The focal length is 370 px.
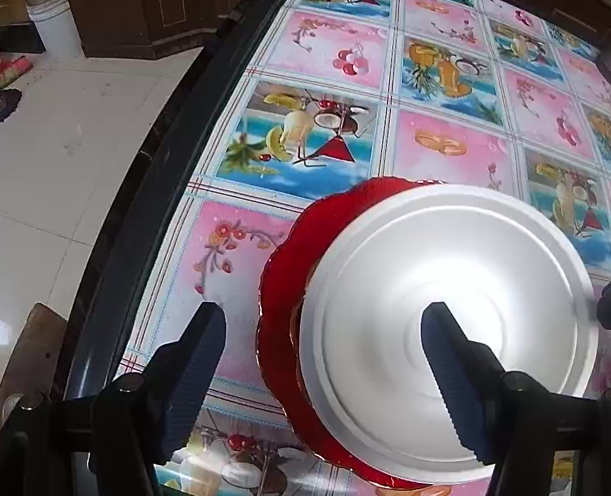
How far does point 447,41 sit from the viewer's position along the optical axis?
41.1 cm

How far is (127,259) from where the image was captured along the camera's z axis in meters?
0.257

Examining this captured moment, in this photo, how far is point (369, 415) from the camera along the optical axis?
6.53 inches

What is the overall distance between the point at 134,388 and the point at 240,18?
0.450 meters

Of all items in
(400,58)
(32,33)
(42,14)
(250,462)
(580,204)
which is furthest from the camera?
(32,33)

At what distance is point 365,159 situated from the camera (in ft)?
1.030

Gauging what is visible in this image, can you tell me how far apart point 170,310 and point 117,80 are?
1510 millimetres

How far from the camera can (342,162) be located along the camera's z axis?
310 mm

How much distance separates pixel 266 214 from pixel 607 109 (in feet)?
1.847

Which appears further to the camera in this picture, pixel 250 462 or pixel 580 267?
pixel 250 462

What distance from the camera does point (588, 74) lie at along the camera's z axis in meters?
0.444

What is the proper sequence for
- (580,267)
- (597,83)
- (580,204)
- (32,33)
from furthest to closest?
(32,33) → (597,83) → (580,204) → (580,267)

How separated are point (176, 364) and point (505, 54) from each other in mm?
560

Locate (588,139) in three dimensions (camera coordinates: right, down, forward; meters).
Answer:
(0.377, -0.135, 0.366)

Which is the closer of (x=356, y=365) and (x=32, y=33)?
(x=356, y=365)

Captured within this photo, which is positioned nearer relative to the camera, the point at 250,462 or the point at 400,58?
the point at 250,462

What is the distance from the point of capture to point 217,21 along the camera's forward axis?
1.333 m

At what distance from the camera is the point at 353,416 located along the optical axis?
0.161 metres

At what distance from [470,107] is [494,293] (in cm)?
25.5

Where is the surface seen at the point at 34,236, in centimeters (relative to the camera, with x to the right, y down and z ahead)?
(-93.7, -1.2, 101.5)

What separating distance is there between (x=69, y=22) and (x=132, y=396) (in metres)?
1.871

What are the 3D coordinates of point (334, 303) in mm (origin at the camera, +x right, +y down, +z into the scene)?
(15, 29, 184)

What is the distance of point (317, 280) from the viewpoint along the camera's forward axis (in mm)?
184
